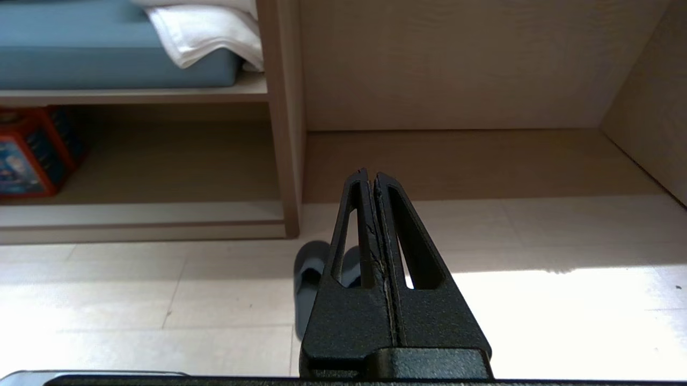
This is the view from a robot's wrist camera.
The distance from the camera to the spot at pixel <158, 153> is 108.4 centimeters.
The distance between the lens and the spot at pixel <125, 253> is 90.0 centimeters.
Along the camera's viewing axis, the spot at pixel <248, 214> is 90.8 centimeters out.
The distance from the camera to the spot at pixel <197, 115> is 121.4 centimeters.
From where the picture was taken, the spot at pixel <213, 236> is about 92.5 centimeters away.
The spot at pixel <193, 358> has a depth from the camera of 71.1 centimeters.
